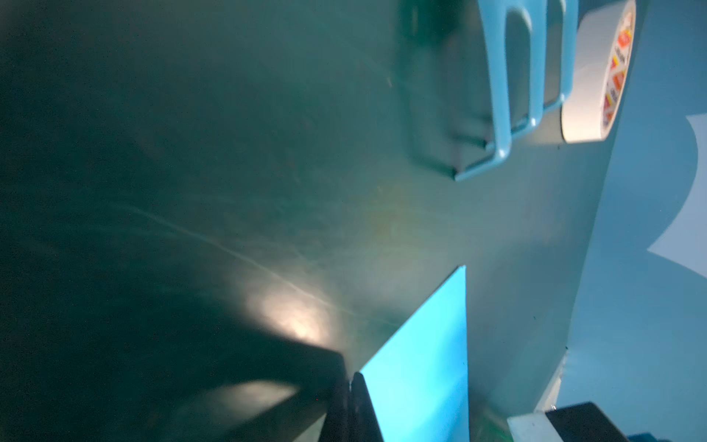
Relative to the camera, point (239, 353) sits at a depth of 6.8 cm.
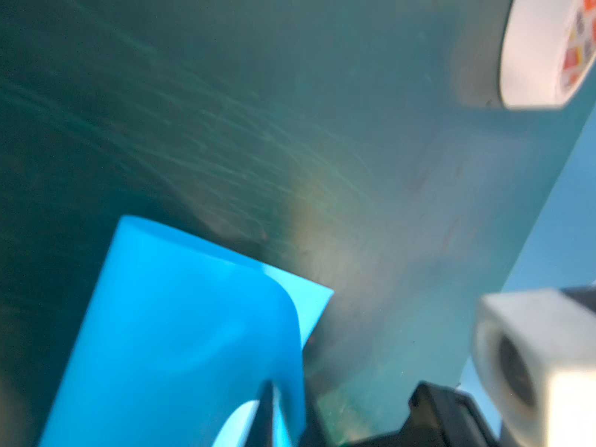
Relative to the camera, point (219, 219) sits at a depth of 7.2 cm.
